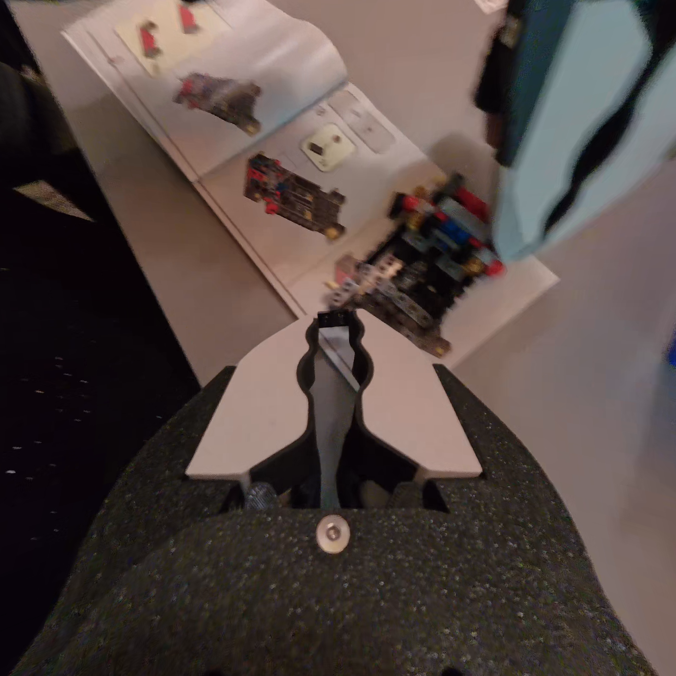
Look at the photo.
[request] Depth reading at the spot at (140, 2)?
Options: 22.1 cm | 41.1 cm
[reply] 22.1 cm
[request] i need the depth for the spot at (447, 615)
Options: 1.0 cm | 2.1 cm | 4.1 cm | 8.1 cm
[reply] 4.1 cm
[request] farther from camera: the spot at (338, 198) or the spot at (23, 59)?
Options: the spot at (338, 198) | the spot at (23, 59)
[reply] the spot at (23, 59)
[request] Which one's further back, the spot at (540, 312) or the spot at (465, 32)?
Options: the spot at (540, 312) | the spot at (465, 32)
[reply] the spot at (465, 32)
[request] How much distance separates the camera from the spot at (590, 214)?
Options: 12.2 cm | 19.8 cm
[reply] 12.2 cm
[request] Next, the distance between the spot at (540, 312) and the spot at (447, 615).
Options: 5.6 cm | 9.5 cm | 16.2 cm | 27.4 cm
[reply] 16.2 cm
[request] how far is it the spot at (140, 2) to the spot at (590, 214)
Options: 72.6 cm | 34.9 cm | 16.8 cm | 8.1 cm
[reply] 34.9 cm
